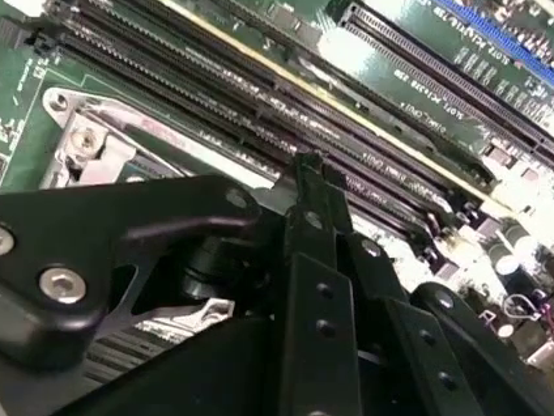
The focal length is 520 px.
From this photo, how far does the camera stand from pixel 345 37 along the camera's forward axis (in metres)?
0.152

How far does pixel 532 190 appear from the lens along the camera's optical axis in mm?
182

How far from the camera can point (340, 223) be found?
13.5cm

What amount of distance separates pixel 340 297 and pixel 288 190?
0.059 meters

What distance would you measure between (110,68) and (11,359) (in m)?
0.100

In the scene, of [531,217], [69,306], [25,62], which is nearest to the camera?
[69,306]

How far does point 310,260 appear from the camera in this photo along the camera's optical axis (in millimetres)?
101

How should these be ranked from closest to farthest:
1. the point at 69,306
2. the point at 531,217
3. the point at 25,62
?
the point at 69,306
the point at 25,62
the point at 531,217

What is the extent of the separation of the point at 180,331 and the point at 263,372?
132 millimetres

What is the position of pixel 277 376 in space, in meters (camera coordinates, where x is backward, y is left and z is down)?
(-0.073, 0.000, 0.024)

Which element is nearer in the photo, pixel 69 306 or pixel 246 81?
pixel 69 306

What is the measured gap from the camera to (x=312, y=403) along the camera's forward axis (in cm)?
6.8

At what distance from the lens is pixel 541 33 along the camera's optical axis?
0.100m

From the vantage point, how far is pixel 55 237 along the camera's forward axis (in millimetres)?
79

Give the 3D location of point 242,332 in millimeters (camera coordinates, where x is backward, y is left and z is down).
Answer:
(-86, 6, 21)

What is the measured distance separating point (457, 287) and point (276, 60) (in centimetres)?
11.4

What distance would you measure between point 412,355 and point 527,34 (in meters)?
0.073

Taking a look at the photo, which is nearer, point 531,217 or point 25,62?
point 25,62

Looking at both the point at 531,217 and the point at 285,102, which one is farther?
the point at 531,217

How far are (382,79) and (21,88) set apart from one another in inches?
4.31

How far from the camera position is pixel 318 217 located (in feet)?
0.415

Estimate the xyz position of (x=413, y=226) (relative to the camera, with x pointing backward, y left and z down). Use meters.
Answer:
(-0.182, -0.048, 0.007)

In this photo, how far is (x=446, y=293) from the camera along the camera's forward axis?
0.122 meters
